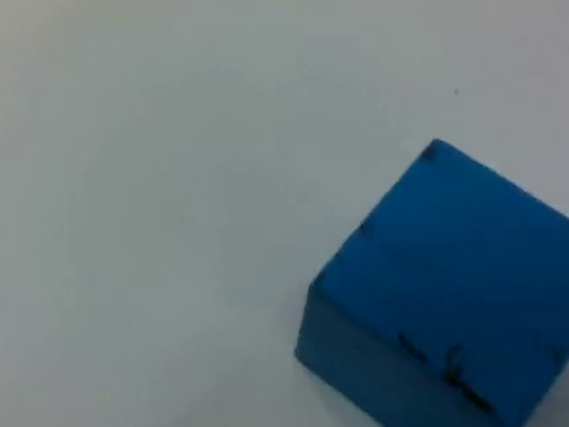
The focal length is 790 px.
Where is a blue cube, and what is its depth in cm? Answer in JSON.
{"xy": [454, 307], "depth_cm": 16.1}
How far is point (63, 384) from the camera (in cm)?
20.5
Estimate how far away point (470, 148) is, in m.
0.23
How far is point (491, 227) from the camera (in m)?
0.17
